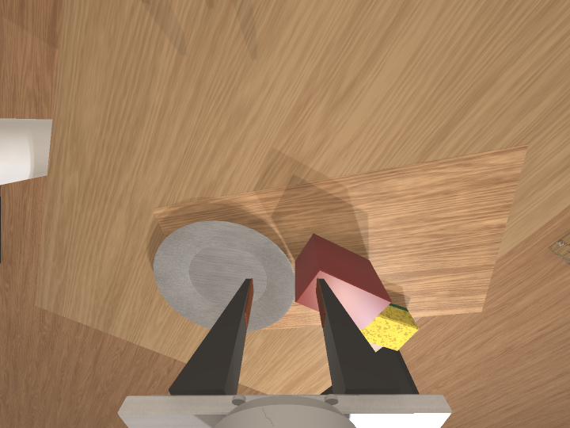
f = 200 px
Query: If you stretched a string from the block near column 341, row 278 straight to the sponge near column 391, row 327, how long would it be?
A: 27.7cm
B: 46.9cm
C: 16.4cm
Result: C: 16.4cm
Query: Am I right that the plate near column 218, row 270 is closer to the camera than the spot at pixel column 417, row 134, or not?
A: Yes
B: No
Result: B: No
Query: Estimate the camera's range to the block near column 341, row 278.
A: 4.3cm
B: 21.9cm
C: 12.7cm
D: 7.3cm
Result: B: 21.9cm
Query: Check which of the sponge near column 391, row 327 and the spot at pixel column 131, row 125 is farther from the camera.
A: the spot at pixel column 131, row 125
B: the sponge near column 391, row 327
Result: B: the sponge near column 391, row 327
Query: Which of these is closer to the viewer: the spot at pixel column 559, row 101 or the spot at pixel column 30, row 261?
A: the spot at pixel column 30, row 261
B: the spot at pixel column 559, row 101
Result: B: the spot at pixel column 559, row 101
